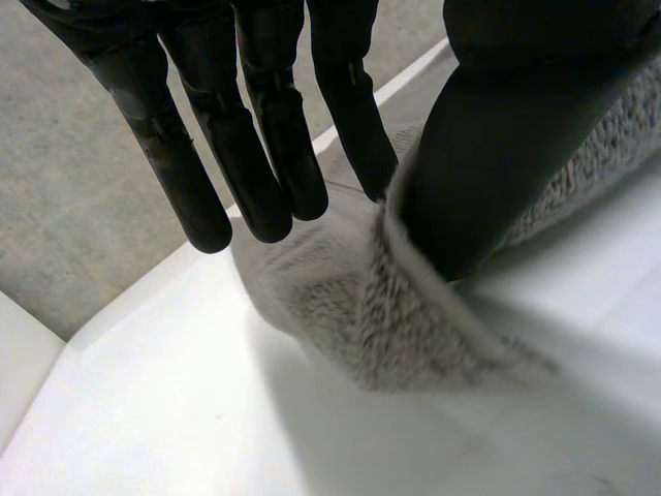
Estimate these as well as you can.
Prompt: Report the depth value at the spot at <170, 246>. Measure in millimeters.
Response: 587 mm

Prompt: Find the distance between the spot at <25, 359> and the camera. Measure in millimeters.
Response: 461 mm

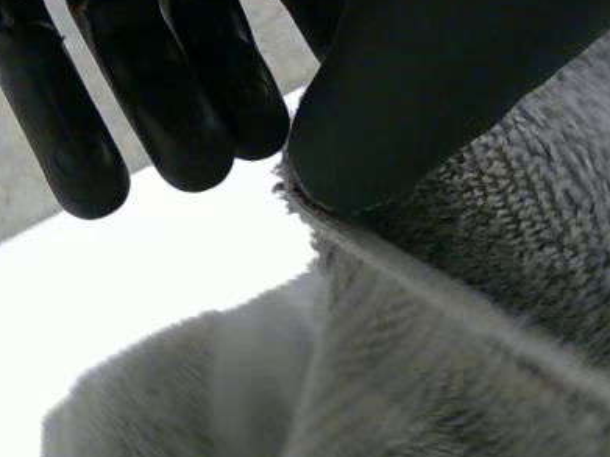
Prompt: Report the depth value at the spot at <17, 264>. Measure in millimeters.
Response: 508 mm

Prompt: Find the distance between the spot at <147, 189> and the camera. Measure in millimeters.
Response: 562 mm

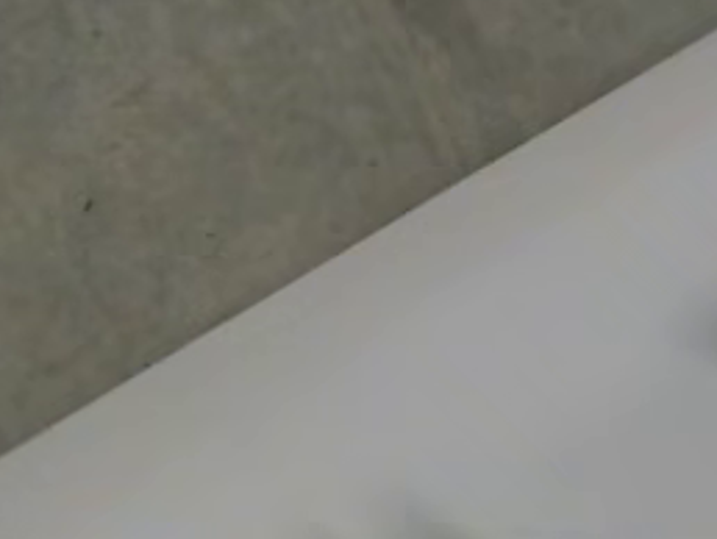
Prompt: Report the depth value at the spot at <312, 357>. Measure in millimeters.
Response: 539 mm

Prompt: Find the distance between the spot at <109, 154> and the camera. Measure in millimeters.
Response: 635 mm

